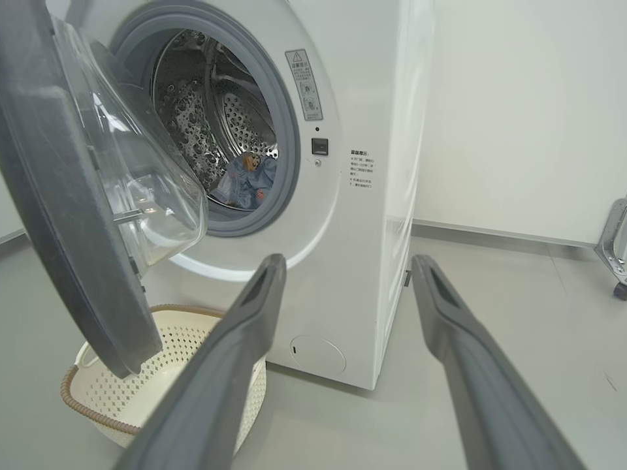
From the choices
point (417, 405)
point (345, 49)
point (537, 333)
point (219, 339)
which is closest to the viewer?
point (219, 339)

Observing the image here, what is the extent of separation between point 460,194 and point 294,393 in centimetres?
77.4

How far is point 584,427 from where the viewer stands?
48.7 cm

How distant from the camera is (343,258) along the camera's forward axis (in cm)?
45.2

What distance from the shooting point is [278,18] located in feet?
1.208

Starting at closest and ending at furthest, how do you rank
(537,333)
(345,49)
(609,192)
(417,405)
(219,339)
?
(219,339) → (345,49) → (417,405) → (537,333) → (609,192)

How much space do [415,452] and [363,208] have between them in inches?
16.33

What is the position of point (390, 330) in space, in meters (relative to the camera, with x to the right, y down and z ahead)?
(0.186, 0.231, 0.738)

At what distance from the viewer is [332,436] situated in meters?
0.521

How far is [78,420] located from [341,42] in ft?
2.437

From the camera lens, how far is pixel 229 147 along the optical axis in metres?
0.654

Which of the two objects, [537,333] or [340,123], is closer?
[340,123]

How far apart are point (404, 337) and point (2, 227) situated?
127.1 cm

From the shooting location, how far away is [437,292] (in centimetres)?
9.1

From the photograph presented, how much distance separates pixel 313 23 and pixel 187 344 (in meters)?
0.589

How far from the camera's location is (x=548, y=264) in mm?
966

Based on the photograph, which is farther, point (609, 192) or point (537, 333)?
point (609, 192)

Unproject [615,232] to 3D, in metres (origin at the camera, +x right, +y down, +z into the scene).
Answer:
(0.906, -0.011, 0.868)

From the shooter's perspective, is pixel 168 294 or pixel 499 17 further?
pixel 499 17

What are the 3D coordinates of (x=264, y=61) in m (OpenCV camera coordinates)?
(-0.057, -0.205, 0.396)

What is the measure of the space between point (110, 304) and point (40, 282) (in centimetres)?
103.0

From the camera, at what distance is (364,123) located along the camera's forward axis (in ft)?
1.202

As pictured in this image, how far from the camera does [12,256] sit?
3.783 ft
